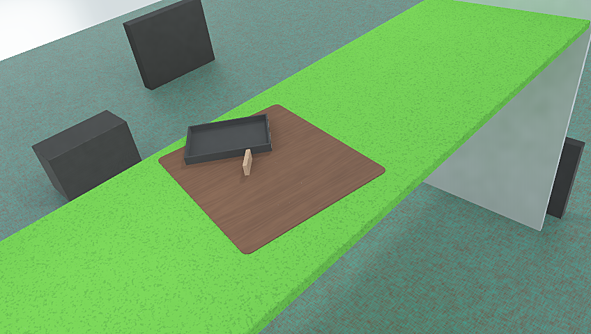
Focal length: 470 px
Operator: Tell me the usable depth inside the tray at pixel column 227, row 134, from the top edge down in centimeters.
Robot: 1.6 centimetres.
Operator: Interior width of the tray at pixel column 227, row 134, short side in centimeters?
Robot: 13.8 centimetres.
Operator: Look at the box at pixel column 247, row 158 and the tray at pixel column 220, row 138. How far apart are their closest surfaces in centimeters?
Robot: 1.9 centimetres.
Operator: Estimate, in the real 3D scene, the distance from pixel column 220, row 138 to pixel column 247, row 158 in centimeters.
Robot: 16.1 centimetres.
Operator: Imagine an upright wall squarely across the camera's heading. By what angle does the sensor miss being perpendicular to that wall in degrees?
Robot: 53 deg.
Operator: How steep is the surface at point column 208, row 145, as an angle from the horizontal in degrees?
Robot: 0 deg.
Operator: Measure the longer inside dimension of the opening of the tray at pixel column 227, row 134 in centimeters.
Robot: 20.0 centimetres.
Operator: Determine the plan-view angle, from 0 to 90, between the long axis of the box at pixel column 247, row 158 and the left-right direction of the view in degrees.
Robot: 88 deg.
